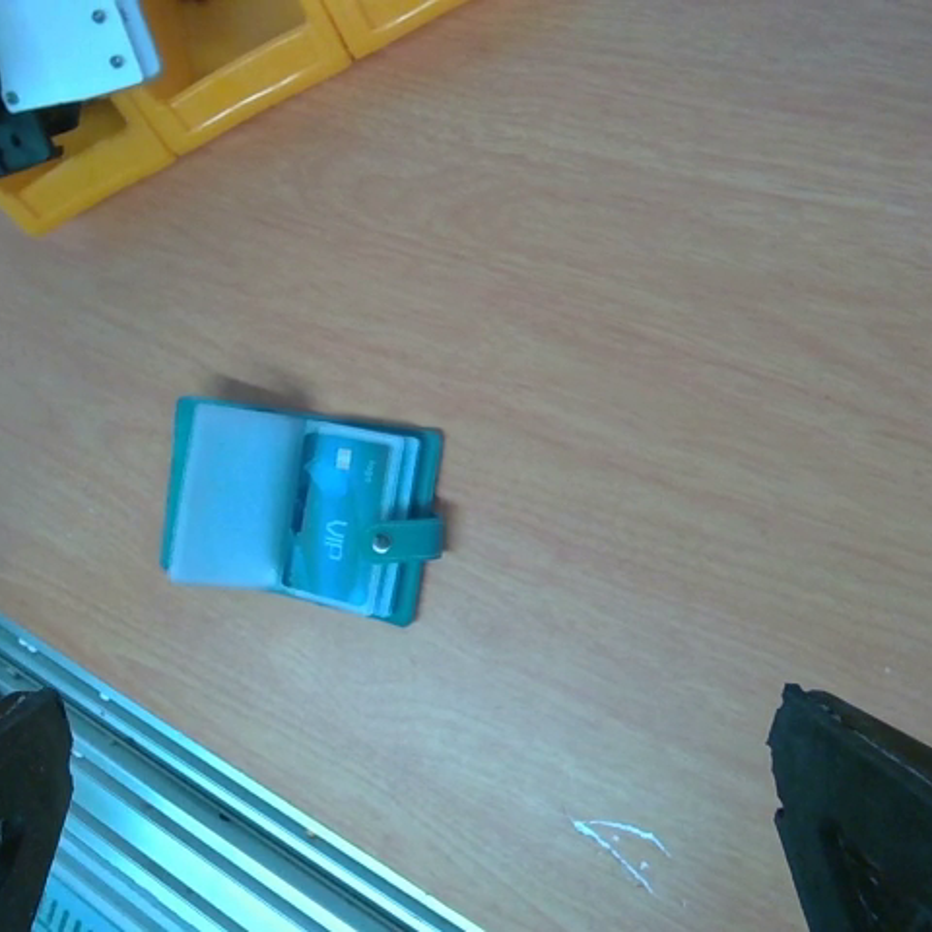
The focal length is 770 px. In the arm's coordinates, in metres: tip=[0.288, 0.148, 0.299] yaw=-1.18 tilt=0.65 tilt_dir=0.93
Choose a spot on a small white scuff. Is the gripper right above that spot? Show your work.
Small white scuff: at (589, 826)
Spot straight below the gripper: (642, 584)
Gap right in the picture ~ -0.026 m
Gap up in the picture ~ -0.117 m
Picture right, in the arm's axes = (cos(yaw), sin(yaw)) = (cos(-1.18), sin(-1.18)) = (0.381, -0.925)
Picture up, in the arm's axes = (-sin(yaw), cos(yaw)) = (0.925, 0.381)
Move = gap right * picture right + gap up * picture up = -0.026 * (0.381, -0.925) + (-0.117) * (0.925, 0.381) = (-0.118, -0.021) m
Target = tip + move = (0.288, 0.148) + (-0.118, -0.021) = (0.170, 0.127) m
Distance to move = sqrt((-0.118)**2 + (-0.021)**2) = 0.120 m
Lined up (within 0.02 m)? 0.120 >= 0.02, so no
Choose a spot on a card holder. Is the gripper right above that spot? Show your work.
Card holder: at (305, 505)
Spot straight below the gripper: (642, 584)
Gap right in the picture ~ -0.175 m
Gap up in the picture ~ 0.038 m
Picture right, in the arm's axes = (cos(yaw), sin(yaw)) = (cos(-1.18), sin(-1.18)) = (0.381, -0.925)
Picture up, in the arm's axes = (-sin(yaw), cos(yaw)) = (0.925, 0.381)
Move = gap right * picture right + gap up * picture up = -0.175 * (0.381, -0.925) + 0.038 * (0.925, 0.381) = (-0.032, 0.176) m
Target = tip + move = (0.288, 0.148) + (-0.032, 0.176) = (0.256, 0.324) m
Distance to move = sqrt((-0.032)**2 + 0.176**2) = 0.179 m
Lined up (within 0.02 m)? 0.179 >= 0.02, so no
